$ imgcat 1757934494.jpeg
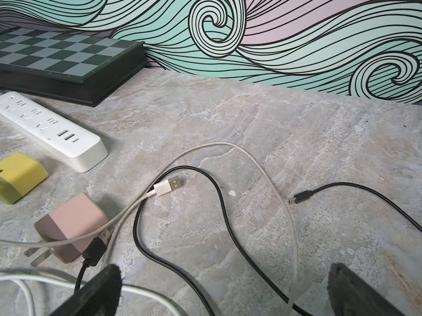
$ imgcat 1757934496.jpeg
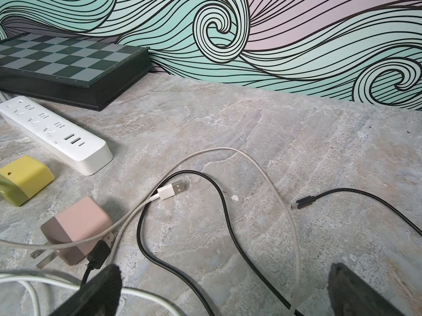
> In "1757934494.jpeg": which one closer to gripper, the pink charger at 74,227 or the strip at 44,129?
the pink charger
